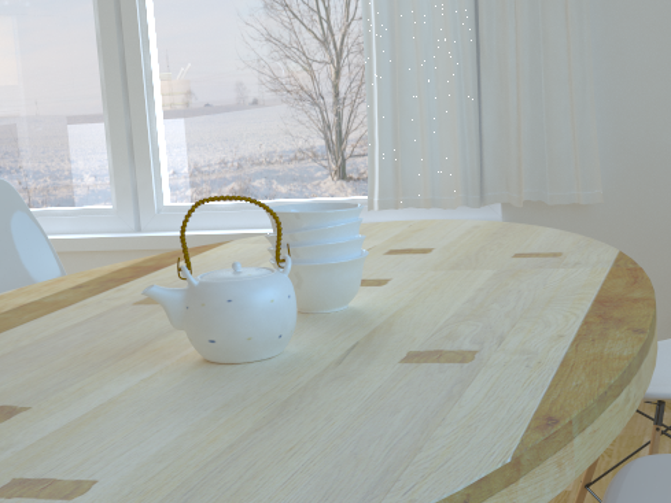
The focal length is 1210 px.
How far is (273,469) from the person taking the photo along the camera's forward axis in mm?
1132

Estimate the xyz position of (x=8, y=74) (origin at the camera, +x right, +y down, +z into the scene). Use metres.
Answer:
(-1.21, -0.66, 4.60)

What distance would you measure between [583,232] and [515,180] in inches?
11.6

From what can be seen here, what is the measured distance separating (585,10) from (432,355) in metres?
2.50

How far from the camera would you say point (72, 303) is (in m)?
2.08

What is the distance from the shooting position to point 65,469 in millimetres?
1184

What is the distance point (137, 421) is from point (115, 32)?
327 centimetres

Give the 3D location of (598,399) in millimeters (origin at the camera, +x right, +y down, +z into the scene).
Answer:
(281, 158, 1287)

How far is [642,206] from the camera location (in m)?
3.86

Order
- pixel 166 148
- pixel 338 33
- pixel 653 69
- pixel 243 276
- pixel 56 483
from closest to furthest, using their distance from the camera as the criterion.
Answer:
pixel 56 483 < pixel 243 276 < pixel 653 69 < pixel 338 33 < pixel 166 148

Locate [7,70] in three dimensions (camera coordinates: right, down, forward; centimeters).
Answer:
(-122, -68, 459)

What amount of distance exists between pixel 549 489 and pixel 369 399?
0.81ft

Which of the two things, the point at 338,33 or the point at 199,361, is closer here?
the point at 199,361

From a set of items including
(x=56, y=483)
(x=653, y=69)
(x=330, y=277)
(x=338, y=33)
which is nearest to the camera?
(x=56, y=483)

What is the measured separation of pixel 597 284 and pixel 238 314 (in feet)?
2.14

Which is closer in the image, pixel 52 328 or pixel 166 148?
pixel 52 328

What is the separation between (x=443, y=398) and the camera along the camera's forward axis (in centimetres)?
132

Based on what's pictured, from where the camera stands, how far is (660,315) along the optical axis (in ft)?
12.8

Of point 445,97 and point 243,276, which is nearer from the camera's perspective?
point 243,276

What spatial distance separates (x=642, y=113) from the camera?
12.5 ft

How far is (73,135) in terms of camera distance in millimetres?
4554

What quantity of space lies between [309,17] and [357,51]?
8.2 inches

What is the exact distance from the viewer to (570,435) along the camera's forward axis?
1.21 m
